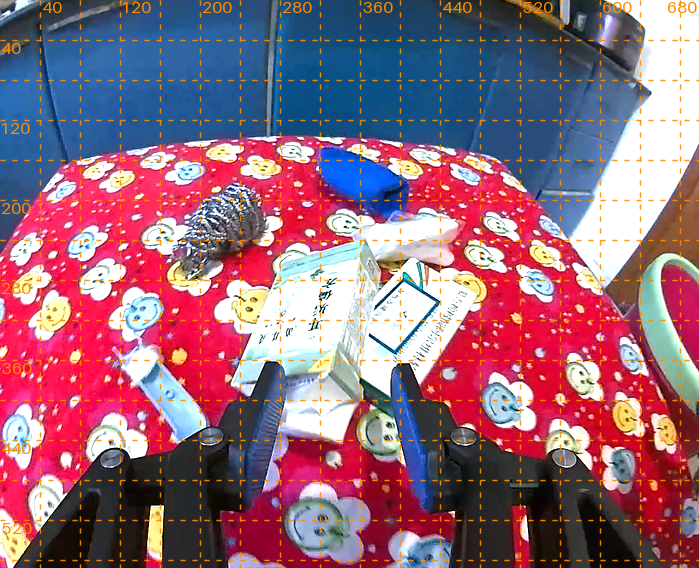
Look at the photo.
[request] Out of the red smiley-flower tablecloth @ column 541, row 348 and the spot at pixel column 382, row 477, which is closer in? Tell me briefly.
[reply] The nearer one is the spot at pixel column 382, row 477.
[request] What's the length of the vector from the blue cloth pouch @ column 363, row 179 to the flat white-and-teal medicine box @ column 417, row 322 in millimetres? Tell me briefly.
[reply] That's roughly 128 millimeters.
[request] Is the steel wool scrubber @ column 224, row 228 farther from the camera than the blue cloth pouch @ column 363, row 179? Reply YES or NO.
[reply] NO
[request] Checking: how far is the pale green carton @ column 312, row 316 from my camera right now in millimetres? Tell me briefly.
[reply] The pale green carton @ column 312, row 316 sits about 149 millimeters away.
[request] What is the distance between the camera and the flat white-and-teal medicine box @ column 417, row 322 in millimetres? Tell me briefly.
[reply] About 184 millimeters.
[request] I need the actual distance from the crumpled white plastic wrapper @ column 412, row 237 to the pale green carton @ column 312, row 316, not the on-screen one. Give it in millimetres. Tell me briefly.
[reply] Somewhere around 104 millimeters.
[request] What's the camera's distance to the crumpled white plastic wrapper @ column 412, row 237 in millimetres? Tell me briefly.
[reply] About 222 millimeters from the camera.
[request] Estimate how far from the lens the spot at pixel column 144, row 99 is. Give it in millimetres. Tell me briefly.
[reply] I'd say 411 millimeters.
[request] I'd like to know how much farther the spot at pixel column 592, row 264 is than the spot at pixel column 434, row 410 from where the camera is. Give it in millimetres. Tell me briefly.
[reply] 1087 millimeters, approximately.
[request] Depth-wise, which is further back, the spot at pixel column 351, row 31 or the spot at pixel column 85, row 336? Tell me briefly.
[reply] The spot at pixel column 351, row 31 is farther.
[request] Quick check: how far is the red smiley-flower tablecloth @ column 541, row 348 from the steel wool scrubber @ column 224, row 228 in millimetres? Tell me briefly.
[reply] approx 227 millimeters
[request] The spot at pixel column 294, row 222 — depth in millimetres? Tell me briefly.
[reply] It's roughly 256 millimeters from the lens.
